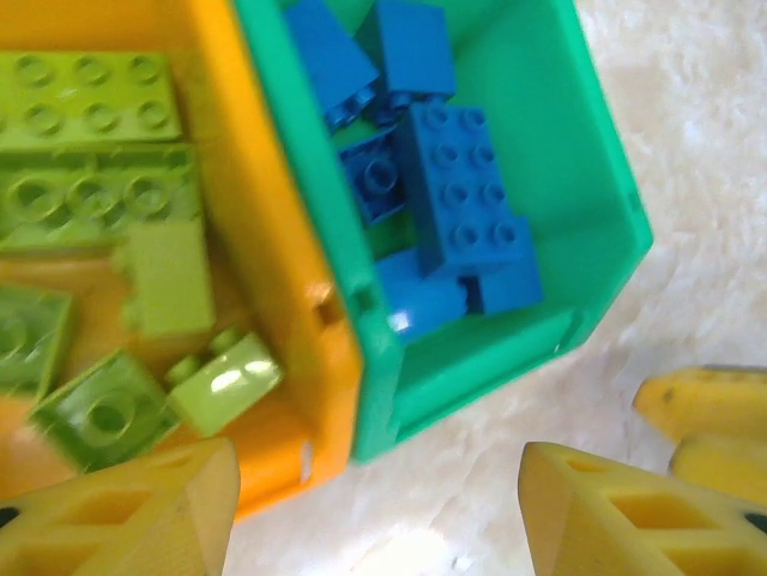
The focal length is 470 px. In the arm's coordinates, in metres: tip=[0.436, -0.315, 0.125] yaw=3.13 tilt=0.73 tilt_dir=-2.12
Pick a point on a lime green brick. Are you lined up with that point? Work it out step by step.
Lime green brick: pixel (60, 96)
Where the gripper would land if lowered vertically: (298, 427)
Offset right in the image ≈ -0.076 m
Offset up in the image ≈ 0.104 m
Image right, in the arm's axes = (cos(yaw), sin(yaw)) = (cos(3.13), sin(3.13)) = (-1.000, 0.012)
Image up, in the arm's axes = (-sin(yaw), cos(yaw)) = (-0.012, -1.000)
Move = offset right × image right + offset up × image up = -0.076 × (-1.000, 0.012) + 0.104 × (-0.012, -1.000) = (0.075, -0.105) m
Goal = tip + move = (0.436, -0.315) + (0.075, -0.105) = (0.511, -0.420) m
Distance to move = √(0.075² + (-0.105)²) = 0.129 m
Lined up (within 0.02 m)? 0.129 ≥ 0.02, so no
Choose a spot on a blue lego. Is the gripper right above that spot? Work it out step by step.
Blue lego: pixel (424, 305)
Where the gripper would land if lowered vertically: (298, 427)
Offset right in the image ≈ 0.050 m
Offset up in the image ≈ 0.042 m
Image right, in the arm's axes = (cos(yaw), sin(yaw)) = (cos(3.13), sin(3.13)) = (-1.000, 0.012)
Image up, in the arm's axes = (-sin(yaw), cos(yaw)) = (-0.012, -1.000)
Move = offset right × image right + offset up × image up = 0.050 × (-1.000, 0.012) + 0.042 × (-0.012, -1.000) = (-0.051, -0.041) m
Goal = tip + move = (0.436, -0.315) + (-0.051, -0.041) = (0.385, -0.356) m
Distance to move = √((-0.051)² + (-0.041)²) = 0.065 m
Lined up (within 0.02 m)? 0.065 ≥ 0.02, so no
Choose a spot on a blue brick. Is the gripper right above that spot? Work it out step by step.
Blue brick: pixel (467, 227)
Where the gripper would land if lowered vertically: (298, 427)
Offset right in the image ≈ 0.054 m
Offset up in the image ≈ 0.067 m
Image right, in the arm's axes = (cos(yaw), sin(yaw)) = (cos(3.13), sin(3.13)) = (-1.000, 0.012)
Image up, in the arm's axes = (-sin(yaw), cos(yaw)) = (-0.012, -1.000)
Move = offset right × image right + offset up × image up = 0.054 × (-1.000, 0.012) + 0.067 × (-0.012, -1.000) = (-0.055, -0.066) m
Goal = tip + move = (0.436, -0.315) + (-0.055, -0.066) = (0.381, -0.381) m
Distance to move = √((-0.055)² + (-0.066)²) = 0.086 m
Lined up (within 0.02 m)? 0.086 ≥ 0.02, so no
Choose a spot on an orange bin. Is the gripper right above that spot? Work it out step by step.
Orange bin: pixel (272, 281)
Where the gripper would land if lowered vertically: (298, 427)
Offset right in the image ≈ -0.013 m
Offset up in the image ≈ 0.042 m
Image right, in the arm's axes = (cos(yaw), sin(yaw)) = (cos(3.13), sin(3.13)) = (-1.000, 0.012)
Image up, in the arm's axes = (-sin(yaw), cos(yaw)) = (-0.012, -1.000)
Move = offset right × image right + offset up × image up = -0.013 × (-1.000, 0.012) + 0.042 × (-0.012, -1.000) = (0.012, -0.042) m
Goal = tip + move = (0.436, -0.315) + (0.012, -0.042) = (0.448, -0.357) m
Distance to move = √(0.012² + (-0.042)²) = 0.044 m
Lined up (within 0.02 m)? 0.044 ≥ 0.02, so no
